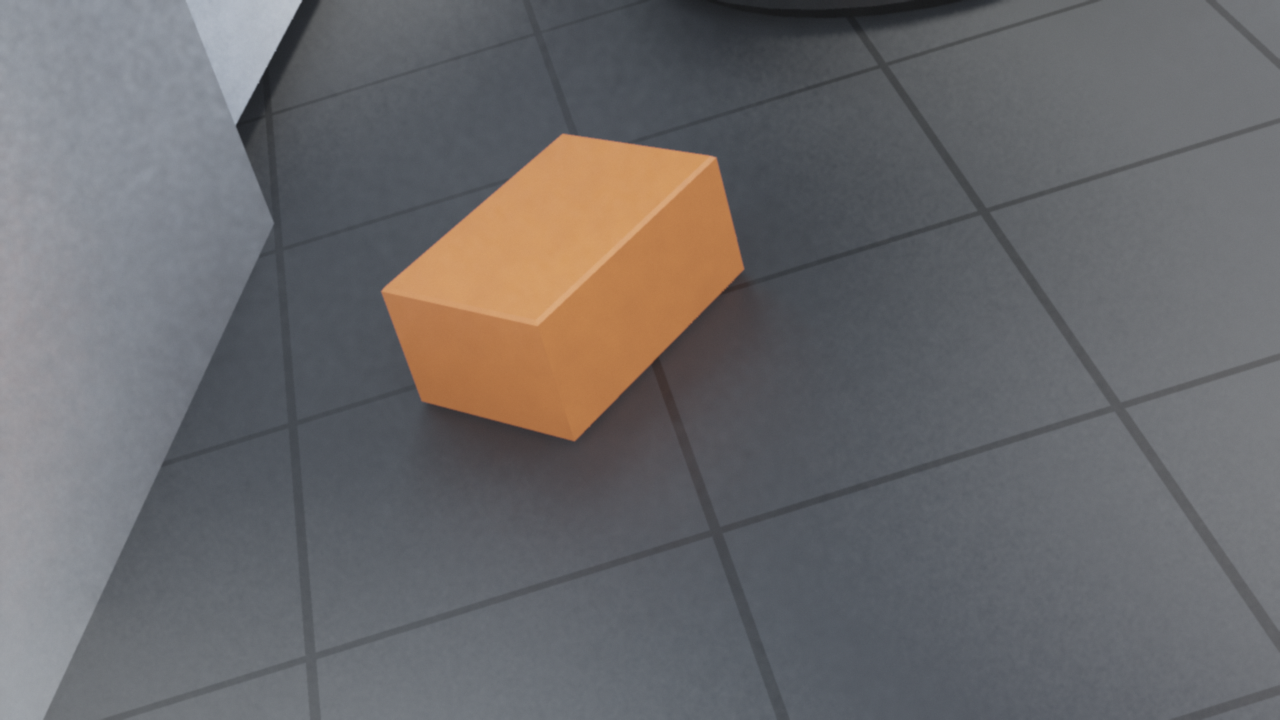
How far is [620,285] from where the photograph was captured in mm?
310

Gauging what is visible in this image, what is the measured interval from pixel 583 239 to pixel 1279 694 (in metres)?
0.124

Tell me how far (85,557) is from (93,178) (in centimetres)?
5.9

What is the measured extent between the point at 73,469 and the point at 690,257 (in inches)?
3.85

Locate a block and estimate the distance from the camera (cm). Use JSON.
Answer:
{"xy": [566, 283], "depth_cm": 30.3}

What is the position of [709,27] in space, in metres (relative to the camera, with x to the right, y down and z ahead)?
(0.014, -0.066, 0.411)

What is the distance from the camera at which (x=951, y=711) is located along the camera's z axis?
0.809 ft

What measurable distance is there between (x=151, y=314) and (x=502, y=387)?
0.063 metres

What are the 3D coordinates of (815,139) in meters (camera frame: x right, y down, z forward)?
(0.031, -0.039, 0.365)

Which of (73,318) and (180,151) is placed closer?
(73,318)

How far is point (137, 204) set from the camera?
0.334m

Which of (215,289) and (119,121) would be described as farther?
(215,289)

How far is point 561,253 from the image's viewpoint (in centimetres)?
31.0

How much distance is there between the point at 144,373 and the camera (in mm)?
328

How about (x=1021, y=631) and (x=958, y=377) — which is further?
(x=958, y=377)

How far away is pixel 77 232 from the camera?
31.3 centimetres

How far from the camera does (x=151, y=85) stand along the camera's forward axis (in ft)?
1.130

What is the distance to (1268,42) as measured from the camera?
1.166 feet
